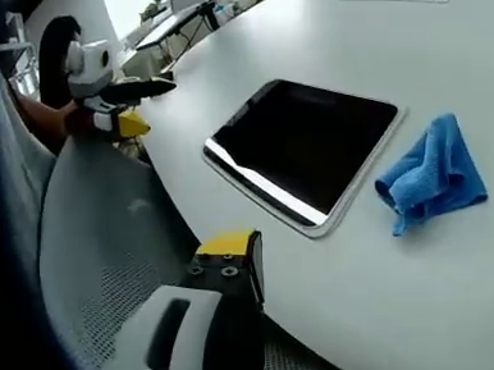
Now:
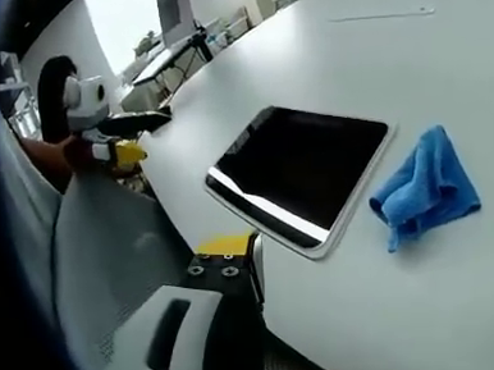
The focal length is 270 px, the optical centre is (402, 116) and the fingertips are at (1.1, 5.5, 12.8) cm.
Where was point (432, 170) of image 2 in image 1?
[442, 156]
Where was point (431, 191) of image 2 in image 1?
[440, 177]
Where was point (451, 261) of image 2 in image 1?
[454, 251]
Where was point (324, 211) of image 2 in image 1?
[322, 191]
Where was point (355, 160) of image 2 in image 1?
[361, 141]
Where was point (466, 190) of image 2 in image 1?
[473, 180]
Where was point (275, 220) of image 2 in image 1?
[269, 197]
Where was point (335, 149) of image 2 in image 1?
[339, 128]
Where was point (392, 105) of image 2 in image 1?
[401, 88]
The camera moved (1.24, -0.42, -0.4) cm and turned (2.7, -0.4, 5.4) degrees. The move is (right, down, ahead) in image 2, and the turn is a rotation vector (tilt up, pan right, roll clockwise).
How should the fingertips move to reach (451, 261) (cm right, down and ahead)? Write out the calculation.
Match in image 1: (454, 251)
Lens distortion: too large to triangulate
Depth by eye ≈ 17.2 cm
Right of the camera ≈ 3.5 cm
Down from the camera ≈ 10.5 cm
Offset = (right, down, depth) - fingertips = (3.5, 10.5, 17.2) - (1.1, 5.5, 12.8) = (2.4, 5.0, 4.4) cm
Between the fingers? no
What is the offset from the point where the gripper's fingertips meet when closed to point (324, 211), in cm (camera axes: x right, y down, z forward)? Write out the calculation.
Match in image 1: (322, 191)
Lens distortion: too large to triangulate
Depth by eye ≈ 21.9 cm
Right of the camera ≈ -6.8 cm
Down from the camera ≈ 8.4 cm
Offset = (right, down, depth) - fingertips = (-6.8, 8.4, 21.9) - (1.1, 5.5, 12.8) = (-7.9, 2.9, 9.1) cm
Between the fingers? no
